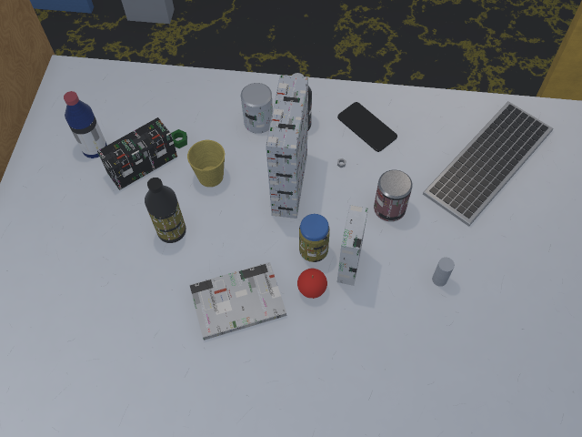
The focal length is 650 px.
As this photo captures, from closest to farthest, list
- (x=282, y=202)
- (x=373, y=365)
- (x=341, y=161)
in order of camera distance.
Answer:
(x=373, y=365), (x=282, y=202), (x=341, y=161)

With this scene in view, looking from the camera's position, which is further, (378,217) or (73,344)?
(378,217)

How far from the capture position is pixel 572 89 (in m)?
2.495

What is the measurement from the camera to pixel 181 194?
154.1 cm

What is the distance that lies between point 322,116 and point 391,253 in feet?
1.344

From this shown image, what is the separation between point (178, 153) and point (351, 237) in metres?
0.543

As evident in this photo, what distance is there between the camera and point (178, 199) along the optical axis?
153.3 centimetres

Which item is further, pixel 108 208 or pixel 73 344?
pixel 108 208

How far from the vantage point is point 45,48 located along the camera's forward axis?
1.718m

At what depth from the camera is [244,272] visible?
142.0 centimetres

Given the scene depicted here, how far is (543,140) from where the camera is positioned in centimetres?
159.1

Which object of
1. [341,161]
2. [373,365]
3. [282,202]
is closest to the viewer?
[373,365]

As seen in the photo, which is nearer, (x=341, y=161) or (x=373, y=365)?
(x=373, y=365)

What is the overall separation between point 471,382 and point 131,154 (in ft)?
2.893

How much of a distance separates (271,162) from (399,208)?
1.052ft

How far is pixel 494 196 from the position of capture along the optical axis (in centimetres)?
151.1

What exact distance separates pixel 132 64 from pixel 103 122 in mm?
200

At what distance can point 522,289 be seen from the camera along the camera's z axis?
1409 millimetres

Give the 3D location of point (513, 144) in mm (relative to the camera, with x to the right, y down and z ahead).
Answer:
(537, -179, 1579)

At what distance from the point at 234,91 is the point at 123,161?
37.3 cm

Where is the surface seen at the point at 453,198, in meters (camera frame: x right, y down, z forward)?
(0.374, -0.045, 1.506)

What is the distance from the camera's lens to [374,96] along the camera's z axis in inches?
65.95

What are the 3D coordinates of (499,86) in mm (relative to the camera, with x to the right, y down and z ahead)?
(885, -561, 2774)
